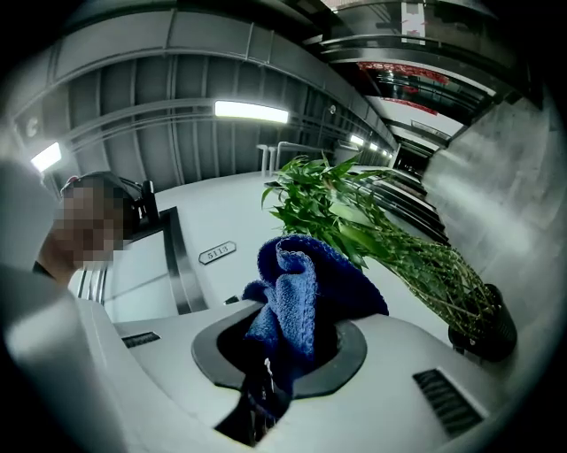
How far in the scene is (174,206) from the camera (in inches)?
44.94

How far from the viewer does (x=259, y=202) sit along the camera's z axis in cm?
140.4

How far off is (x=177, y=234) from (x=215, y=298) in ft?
1.998

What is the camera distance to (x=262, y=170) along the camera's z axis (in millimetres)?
2033

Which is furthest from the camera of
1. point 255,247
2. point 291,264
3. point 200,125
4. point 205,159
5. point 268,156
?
point 268,156

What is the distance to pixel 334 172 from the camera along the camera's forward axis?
52.4 cm

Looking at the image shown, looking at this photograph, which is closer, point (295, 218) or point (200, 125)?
point (295, 218)

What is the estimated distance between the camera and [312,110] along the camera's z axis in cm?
223.2

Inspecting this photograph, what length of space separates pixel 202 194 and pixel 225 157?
823 mm

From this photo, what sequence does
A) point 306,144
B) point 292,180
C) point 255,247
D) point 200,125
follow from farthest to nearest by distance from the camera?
point 306,144, point 200,125, point 255,247, point 292,180

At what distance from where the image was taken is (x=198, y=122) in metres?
1.332

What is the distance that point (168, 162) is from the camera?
4.449 ft

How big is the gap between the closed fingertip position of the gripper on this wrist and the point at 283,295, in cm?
3.1

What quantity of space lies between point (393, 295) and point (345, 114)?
13.245ft

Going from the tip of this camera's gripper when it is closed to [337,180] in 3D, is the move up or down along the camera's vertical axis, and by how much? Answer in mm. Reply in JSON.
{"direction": "up", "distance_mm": 246}

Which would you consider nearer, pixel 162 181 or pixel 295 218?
pixel 295 218

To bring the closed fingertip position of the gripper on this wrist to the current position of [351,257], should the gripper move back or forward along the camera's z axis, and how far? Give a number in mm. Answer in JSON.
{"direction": "forward", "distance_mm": 323}

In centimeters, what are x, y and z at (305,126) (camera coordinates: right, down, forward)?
(42.4, -208.8, 238.0)

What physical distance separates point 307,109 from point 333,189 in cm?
280.3

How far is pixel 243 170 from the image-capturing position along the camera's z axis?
2.204 meters

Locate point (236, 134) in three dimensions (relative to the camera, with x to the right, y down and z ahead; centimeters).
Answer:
(-74.0, -143.9, 177.3)

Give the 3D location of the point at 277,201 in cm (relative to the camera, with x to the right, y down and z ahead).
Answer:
(-7.8, -28.5, 148.7)

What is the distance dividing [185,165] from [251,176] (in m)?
0.999

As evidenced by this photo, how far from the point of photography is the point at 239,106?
1322mm

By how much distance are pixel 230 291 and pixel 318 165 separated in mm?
762

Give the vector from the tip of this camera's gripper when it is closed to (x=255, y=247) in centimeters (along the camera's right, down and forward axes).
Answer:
(-19.5, 9.1, 80.5)

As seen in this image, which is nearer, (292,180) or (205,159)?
(292,180)
